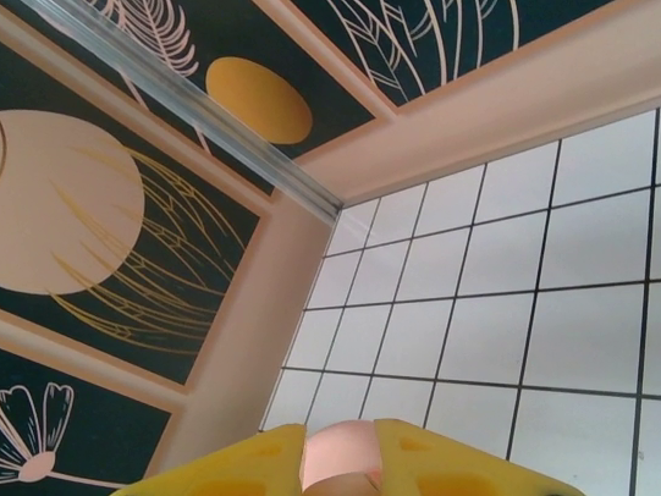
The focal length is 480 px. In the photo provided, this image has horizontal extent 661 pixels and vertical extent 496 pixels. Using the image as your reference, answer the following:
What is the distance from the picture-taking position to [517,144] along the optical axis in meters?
0.619

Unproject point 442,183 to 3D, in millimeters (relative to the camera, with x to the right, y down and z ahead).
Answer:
(160, -91, 691)

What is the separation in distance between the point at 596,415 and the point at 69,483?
24.56 inches

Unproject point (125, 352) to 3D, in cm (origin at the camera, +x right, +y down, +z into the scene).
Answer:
(-29.3, 14.9, 67.9)

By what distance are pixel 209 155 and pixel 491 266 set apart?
0.495 metres

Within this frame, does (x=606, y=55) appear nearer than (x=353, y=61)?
Yes

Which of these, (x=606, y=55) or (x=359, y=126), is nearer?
(x=606, y=55)

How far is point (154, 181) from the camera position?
743mm

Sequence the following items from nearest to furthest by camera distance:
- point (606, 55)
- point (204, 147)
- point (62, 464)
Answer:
1. point (606, 55)
2. point (62, 464)
3. point (204, 147)

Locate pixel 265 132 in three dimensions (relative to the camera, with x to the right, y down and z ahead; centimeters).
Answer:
(-10.9, -19.3, 81.8)

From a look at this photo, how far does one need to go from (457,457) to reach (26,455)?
27.12 inches

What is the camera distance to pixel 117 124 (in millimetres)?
721

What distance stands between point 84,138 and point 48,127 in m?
0.047

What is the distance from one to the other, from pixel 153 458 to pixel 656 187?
2.301 feet

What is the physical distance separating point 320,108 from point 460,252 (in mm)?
300

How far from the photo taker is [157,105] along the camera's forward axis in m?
0.761

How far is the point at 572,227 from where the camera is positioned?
490 millimetres

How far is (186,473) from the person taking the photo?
69 mm

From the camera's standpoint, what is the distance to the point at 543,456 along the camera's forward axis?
39.3 cm

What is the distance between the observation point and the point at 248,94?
74.7 cm

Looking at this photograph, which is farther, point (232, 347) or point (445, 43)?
point (232, 347)

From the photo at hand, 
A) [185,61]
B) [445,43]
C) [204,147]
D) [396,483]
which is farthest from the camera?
[204,147]

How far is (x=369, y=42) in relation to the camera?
0.586 m
